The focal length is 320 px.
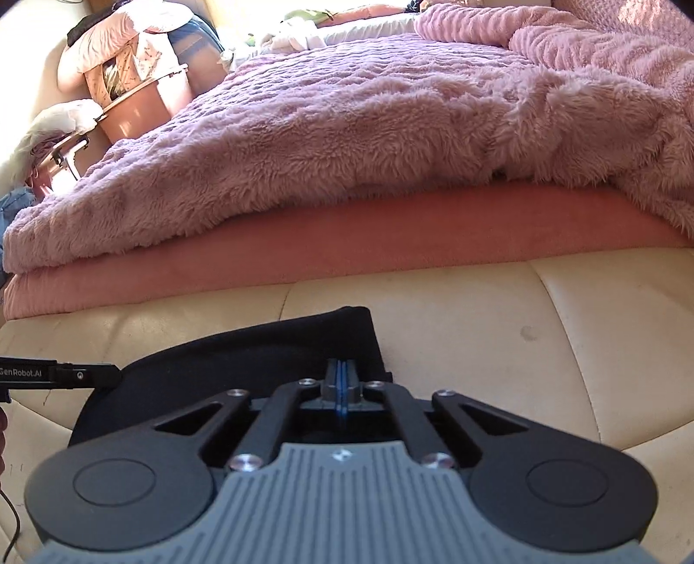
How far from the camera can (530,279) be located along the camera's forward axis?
0.670ft

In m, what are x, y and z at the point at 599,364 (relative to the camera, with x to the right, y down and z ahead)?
(0.151, 0.043, 0.145)

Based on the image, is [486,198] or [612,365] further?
[486,198]

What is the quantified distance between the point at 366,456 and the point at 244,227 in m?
0.28

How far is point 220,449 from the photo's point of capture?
66 millimetres

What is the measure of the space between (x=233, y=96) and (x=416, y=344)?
38.24 inches

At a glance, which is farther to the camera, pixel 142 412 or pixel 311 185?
pixel 311 185

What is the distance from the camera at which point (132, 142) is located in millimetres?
761

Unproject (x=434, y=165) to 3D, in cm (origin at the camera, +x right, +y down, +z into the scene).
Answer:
(7.7, -10.8, 25.5)

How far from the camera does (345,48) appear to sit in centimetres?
118.9

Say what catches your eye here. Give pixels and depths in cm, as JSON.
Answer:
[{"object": "pants", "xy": [260, 355], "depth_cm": 18.1}]

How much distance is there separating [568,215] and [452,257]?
11.7 cm

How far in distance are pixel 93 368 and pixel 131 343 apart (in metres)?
0.08

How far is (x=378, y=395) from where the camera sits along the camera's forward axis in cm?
9.8

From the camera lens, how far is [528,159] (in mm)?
230

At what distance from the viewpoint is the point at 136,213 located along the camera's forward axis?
1.039 ft

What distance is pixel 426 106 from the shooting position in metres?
0.24

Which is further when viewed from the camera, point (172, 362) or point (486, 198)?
point (486, 198)
